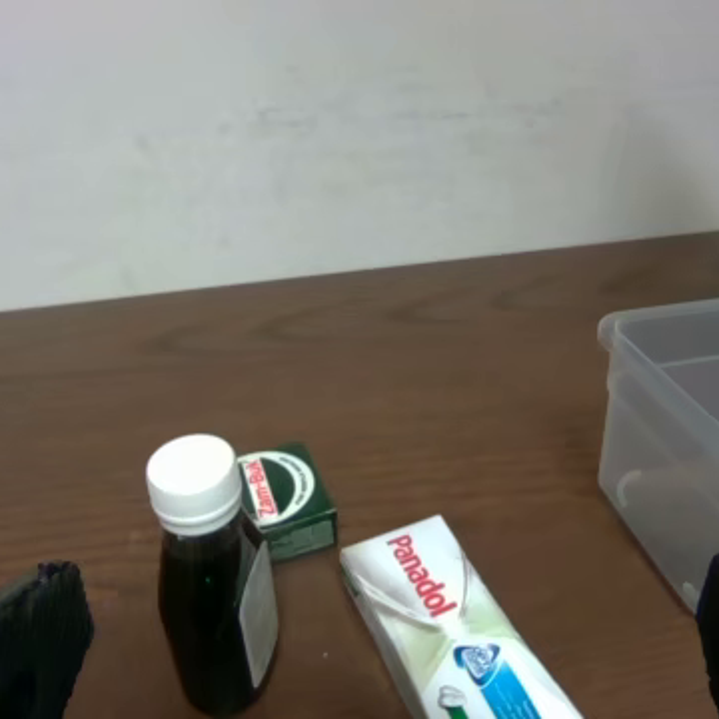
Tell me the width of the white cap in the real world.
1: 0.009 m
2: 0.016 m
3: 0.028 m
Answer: 3
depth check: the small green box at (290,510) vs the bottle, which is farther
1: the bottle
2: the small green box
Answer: 2
